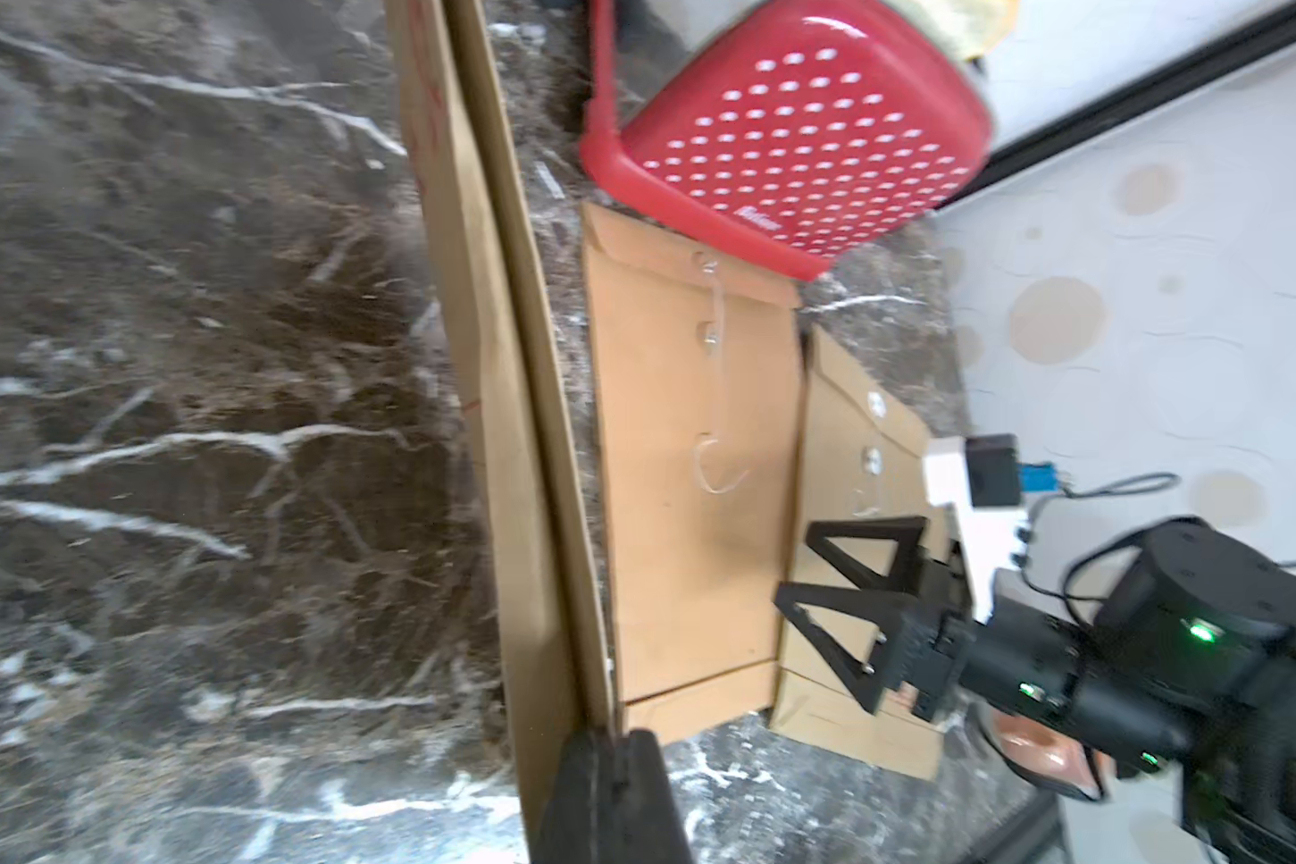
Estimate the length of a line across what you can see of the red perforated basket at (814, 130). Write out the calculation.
Physical span: about 27.3 cm
Edge pixels: (586, 116), (989, 141)
Apparent span = sqrt((989 - 586)^2 + (141 - 116)^2) = 404 px
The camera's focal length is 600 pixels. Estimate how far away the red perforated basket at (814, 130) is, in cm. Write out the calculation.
Distance from the camera = focal length * physical span / apparent span = 600 * 27.3 / 404 = 40.5 cm
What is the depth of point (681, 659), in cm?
39.2
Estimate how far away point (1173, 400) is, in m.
0.668
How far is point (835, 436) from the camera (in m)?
0.551
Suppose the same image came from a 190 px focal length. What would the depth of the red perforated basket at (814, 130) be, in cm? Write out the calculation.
Distance from the camera = focal length * physical span / apparent span = 190 * 27.3 / 404 = 12.8 cm
